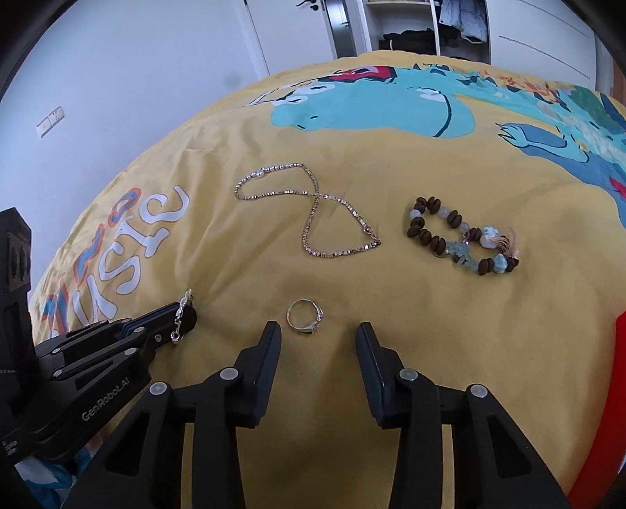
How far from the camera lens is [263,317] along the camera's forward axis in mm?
134

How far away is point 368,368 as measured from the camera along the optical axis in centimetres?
8.1

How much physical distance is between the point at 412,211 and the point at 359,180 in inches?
2.11

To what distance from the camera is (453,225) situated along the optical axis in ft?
0.450

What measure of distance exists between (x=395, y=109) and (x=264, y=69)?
7.031 feet

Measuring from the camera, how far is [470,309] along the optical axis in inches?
4.28

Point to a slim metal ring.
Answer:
(304, 317)

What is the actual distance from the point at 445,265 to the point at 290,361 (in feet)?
0.330

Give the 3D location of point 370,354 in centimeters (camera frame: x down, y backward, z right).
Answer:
(3.3, -8.5, 1.9)

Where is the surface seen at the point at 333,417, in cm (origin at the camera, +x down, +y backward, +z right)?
(6.9, -9.6, 0.7)

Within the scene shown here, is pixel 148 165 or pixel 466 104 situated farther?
pixel 148 165

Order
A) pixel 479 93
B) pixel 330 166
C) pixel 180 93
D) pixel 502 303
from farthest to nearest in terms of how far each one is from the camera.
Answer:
1. pixel 180 93
2. pixel 479 93
3. pixel 330 166
4. pixel 502 303

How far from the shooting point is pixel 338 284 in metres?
0.135

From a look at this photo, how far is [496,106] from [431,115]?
0.530 feet

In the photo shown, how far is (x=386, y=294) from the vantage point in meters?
0.125

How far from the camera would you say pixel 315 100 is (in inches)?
13.43

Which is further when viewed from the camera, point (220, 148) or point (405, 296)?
point (220, 148)

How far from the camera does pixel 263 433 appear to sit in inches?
3.79
